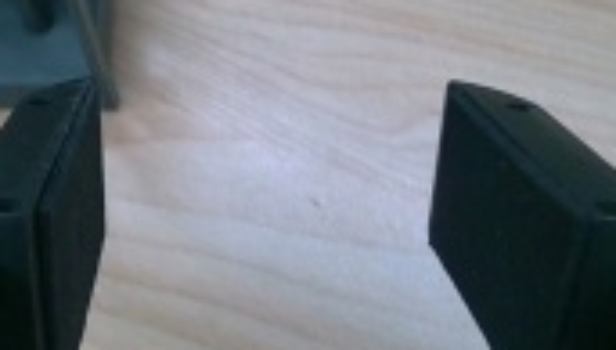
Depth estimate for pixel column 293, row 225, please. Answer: Around 19.8 cm
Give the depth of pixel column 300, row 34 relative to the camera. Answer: Around 22.1 cm
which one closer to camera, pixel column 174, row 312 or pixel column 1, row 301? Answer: Pixel column 1, row 301
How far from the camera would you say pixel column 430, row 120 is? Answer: Around 20.9 cm
